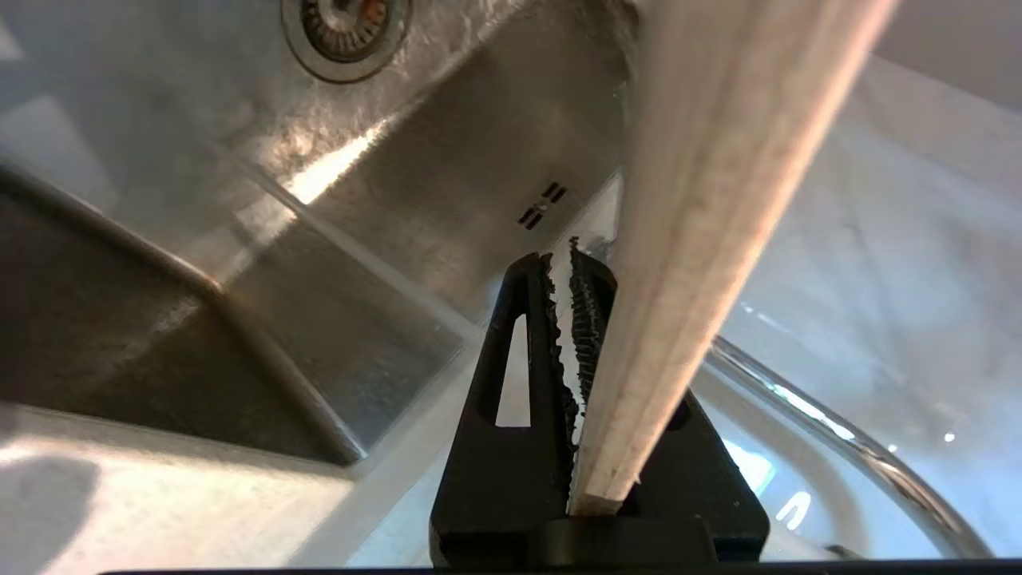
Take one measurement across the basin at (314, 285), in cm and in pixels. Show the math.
Actual span: about 29.6 cm
Opposite edges: (314, 74), (314, 458)
Apparent span = 458 - 74 = 384 px
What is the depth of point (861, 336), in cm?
46.8
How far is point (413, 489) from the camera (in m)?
0.45
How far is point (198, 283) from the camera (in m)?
0.42
